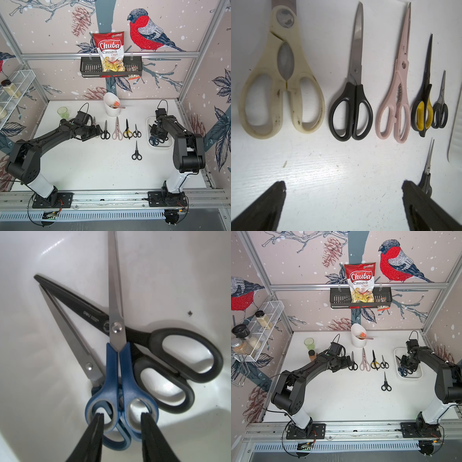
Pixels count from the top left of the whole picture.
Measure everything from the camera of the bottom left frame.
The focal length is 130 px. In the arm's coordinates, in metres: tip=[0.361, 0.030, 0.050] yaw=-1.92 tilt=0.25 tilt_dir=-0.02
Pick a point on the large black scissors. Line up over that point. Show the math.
Large black scissors: at (153, 339)
Going straight down, the gripper lands at: (121, 408)
Error right in the image ≈ 0.026 m
Error up in the image ≈ 0.050 m
Image right, in the arm's axes = (cos(yaw), sin(yaw)) = (cos(-1.92), sin(-1.92)) = (-0.342, -0.940)
Image up, in the arm's axes = (-sin(yaw), cos(yaw)) = (0.940, -0.342)
Move = error right * image right + error up * image up = 0.026 * (-0.342, -0.940) + 0.050 * (0.940, -0.342) = (0.038, -0.042) m
New position = tip + move = (0.361, 0.030) + (0.038, -0.042) = (0.399, -0.012) m
Distance to move = sqrt(0.038^2 + (-0.042)^2) = 0.057 m
Lined up already (within 0.02 m)? 0.057 >= 0.02, so no
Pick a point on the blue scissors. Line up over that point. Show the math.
Blue scissors: at (116, 350)
Going straight down, the gripper lands at: (121, 408)
Error right in the image ≈ -0.006 m
Error up in the image ≈ 0.043 m
Image right, in the arm's axes = (cos(yaw), sin(yaw)) = (cos(-1.92), sin(-1.92)) = (-0.342, -0.940)
Image up, in the arm's axes = (-sin(yaw), cos(yaw)) = (0.940, -0.342)
Move = error right * image right + error up * image up = -0.006 * (-0.342, -0.940) + 0.043 * (0.940, -0.342) = (0.042, -0.009) m
New position = tip + move = (0.361, 0.030) + (0.042, -0.009) = (0.403, 0.021) m
Distance to move = sqrt(0.042^2 + (-0.009)^2) = 0.043 m
Lined up already (within 0.02 m)? 0.043 >= 0.02, so no
